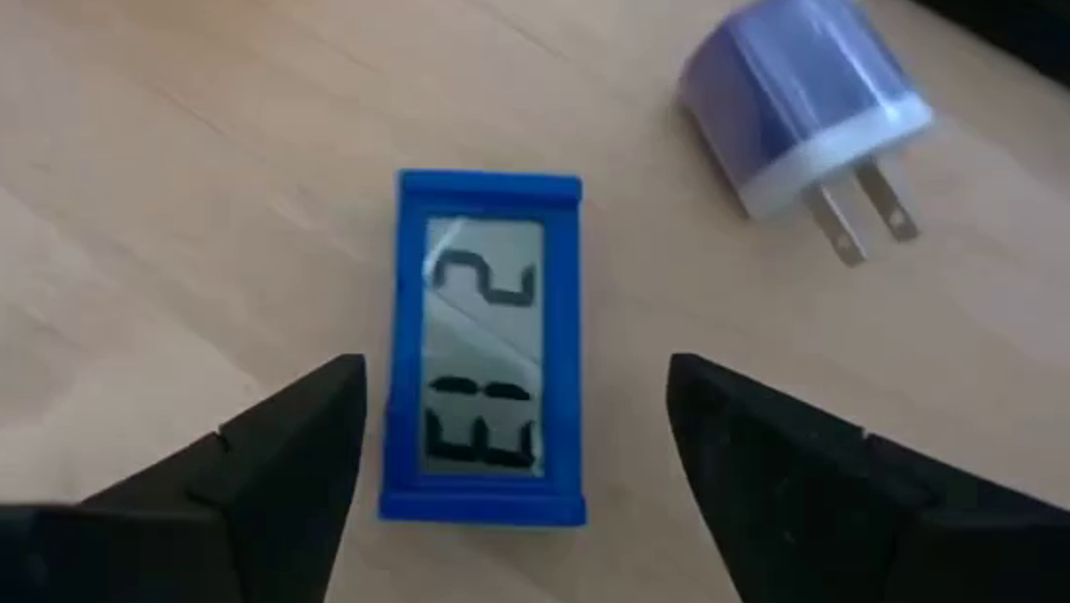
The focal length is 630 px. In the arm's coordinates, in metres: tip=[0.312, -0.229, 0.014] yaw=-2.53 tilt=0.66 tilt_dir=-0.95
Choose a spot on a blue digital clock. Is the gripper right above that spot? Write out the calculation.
Blue digital clock: pixel (487, 346)
Going straight down, the gripper lands at: (514, 375)
Error right in the picture ~ -0.005 m
Error up in the picture ~ 0.005 m
Picture right, in the arm's axes = (cos(yaw), sin(yaw)) = (cos(-2.53), sin(-2.53)) = (-0.819, -0.574)
Picture up, in the arm's axes = (-sin(yaw), cos(yaw)) = (0.574, -0.819)
Move = error right * picture right + error up * picture up = -0.005 * (-0.819, -0.574) + 0.005 * (0.574, -0.819) = (0.007, -0.001) m
Target = tip + move = (0.312, -0.229) + (0.007, -0.001) = (0.319, -0.230) m
Length of the move = sqrt(0.007**2 + (-0.001)**2) = 0.007 m
Lined up (within 0.02 m)? 0.007 < 0.02, so yes
